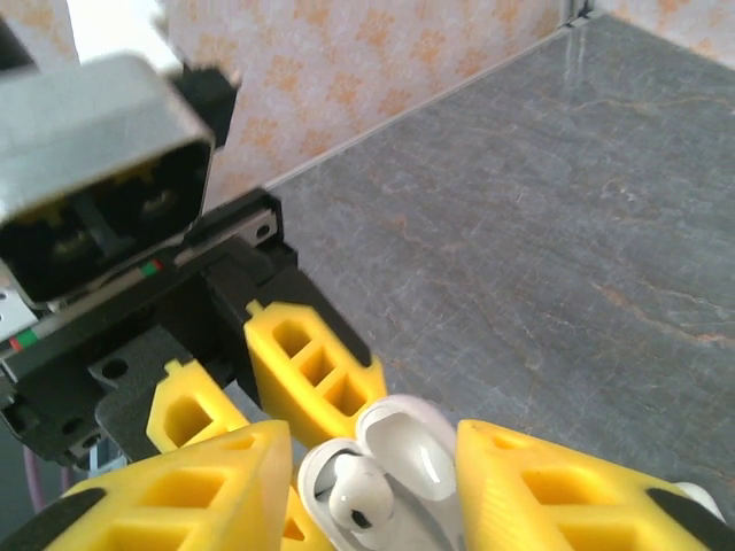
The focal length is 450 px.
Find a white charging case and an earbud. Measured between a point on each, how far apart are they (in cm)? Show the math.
White charging case: at (409, 439), depth ≈ 11.1 cm
Earbud: at (361, 499), depth ≈ 10.7 cm
Offset across the image ≈ 1.8 cm
Depth offset = 11.1 - 10.7 = 0.4 cm
Total distance = √(offset across the image² + depth offset²) = √(1.8² + 0.4²) = 1.8 cm
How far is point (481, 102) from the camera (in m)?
0.616
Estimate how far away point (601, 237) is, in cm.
44.8
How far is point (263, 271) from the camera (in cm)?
13.6
